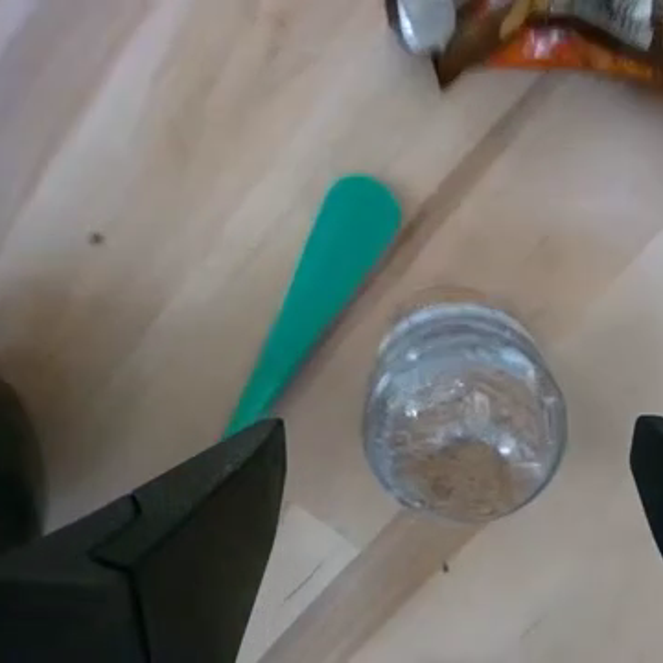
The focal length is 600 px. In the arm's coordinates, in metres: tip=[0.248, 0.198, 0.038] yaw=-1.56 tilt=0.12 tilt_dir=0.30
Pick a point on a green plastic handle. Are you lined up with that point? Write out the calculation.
Green plastic handle: pixel (358, 220)
Where the gripper would land: (461, 441)
Error right in the picture ≈ -0.024 m
Error up in the picture ≈ 0.037 m
Picture right, in the arm's axes = (cos(yaw), sin(yaw)) = (cos(-1.56), sin(-1.56)) = (0.011, -1.000)
Picture up, in the arm's axes = (-sin(yaw), cos(yaw)) = (1.000, 0.011)
Move = error right × picture right + error up × picture up = -0.024 × (0.011, -1.000) + 0.037 × (1.000, 0.011) = (0.037, 0.024) m
Goal = tip + move = (0.248, 0.198) + (0.037, 0.024) = (0.285, 0.222) m
Length of the move = √(0.037² + 0.024²) = 0.044 m
Lined up (within 0.02 m)? 0.044 ≥ 0.02, so no
